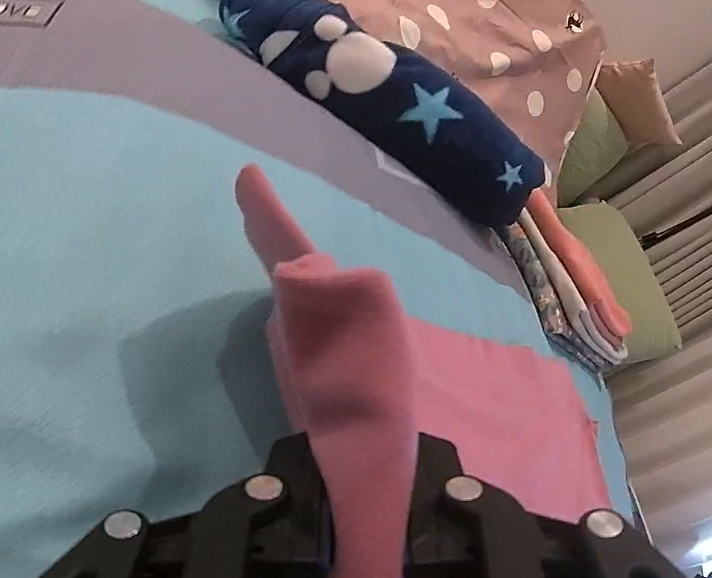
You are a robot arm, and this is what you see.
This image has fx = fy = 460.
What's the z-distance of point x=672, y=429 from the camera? about 45.4 in
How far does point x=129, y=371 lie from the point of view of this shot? about 5.6 in
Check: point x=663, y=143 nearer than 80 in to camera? yes
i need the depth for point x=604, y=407 about 21.0 in
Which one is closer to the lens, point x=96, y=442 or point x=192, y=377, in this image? point x=96, y=442
